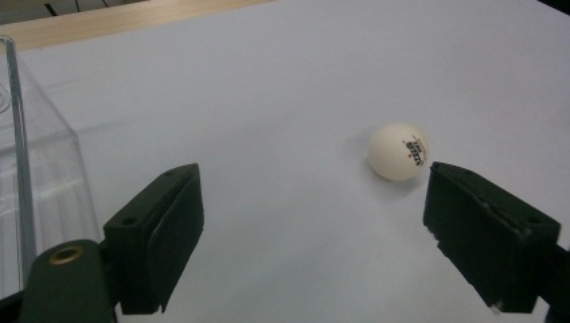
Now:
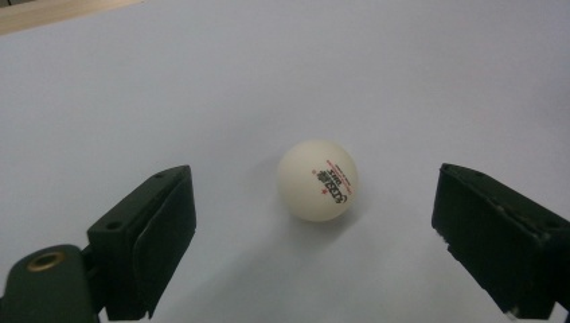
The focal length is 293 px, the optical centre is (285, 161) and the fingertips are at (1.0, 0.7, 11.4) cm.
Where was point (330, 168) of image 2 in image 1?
[414, 140]
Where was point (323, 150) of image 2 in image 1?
[408, 128]
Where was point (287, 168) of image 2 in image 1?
[377, 140]
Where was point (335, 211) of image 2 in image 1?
[412, 173]
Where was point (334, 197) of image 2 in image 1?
[415, 160]
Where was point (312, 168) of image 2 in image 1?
[402, 139]
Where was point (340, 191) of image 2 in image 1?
[420, 157]
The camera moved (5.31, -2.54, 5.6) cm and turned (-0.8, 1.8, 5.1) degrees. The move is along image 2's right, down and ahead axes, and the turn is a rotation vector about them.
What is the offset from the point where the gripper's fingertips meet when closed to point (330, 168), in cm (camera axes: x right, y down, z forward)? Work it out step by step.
In image 1: (414, 140)
Lens distortion: small
Corrected for the turn = (414, 140) rotated by (0.8, -1.8, -5.1) degrees = (401, 125)
Parallax in x = 401 - 330 = 71 px
Pixels from centre = 401 - 285 = 116 px
Depth = (focal length * move right - pixels from centre * move ahead) / parallax = (293 * 5.31 - 116 * 5.6) / 71 = (1555.83 - 649.6) / 71 = 906.23 / 71 = 12.8 cm
Right of the camera = (x - centre x) * depth / focal length = (330 - 285) * 12.8 / 293 = 2.0 cm
Down from the camera = (y - centre y) * depth / focal length = (168 - 161) * 12.8 / 293 = 0.3 cm
Offset = (right, down, depth) - fingertips = (2.0, 0.3, 12.8) - (1.0, 0.7, 11.4) = (1.0, -0.4, 1.4) cm
Between the fingers? no
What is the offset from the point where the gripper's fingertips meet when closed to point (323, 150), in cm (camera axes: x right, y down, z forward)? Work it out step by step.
In image 1: (408, 128)
Lens distortion: small
Corrected for the turn = (408, 128) rotated by (0.8, -1.8, -5.1) degrees = (394, 114)
Parallax in x = 394 - 323 = 71 px
Pixels from centre = 394 - 285 = 109 px
Depth = (focal length * move right - pixels from centre * move ahead) / parallax = (293 * 5.31 - 109 * 5.6) / 71 = (1555.83 - 610.4) / 71 = 945.43 / 71 = 13.3 cm
Right of the camera = (x - centre x) * depth / focal length = (323 - 285) * 13.3 / 293 = 1.7 cm
Down from the camera = (y - centre y) * depth / focal length = (150 - 161) * 13.3 / 293 = -0.5 cm
Offset = (right, down, depth) - fingertips = (1.7, -0.5, 13.3) - (1.0, 0.7, 11.4) = (0.7, -1.2, 1.9) cm
Between the fingers? no
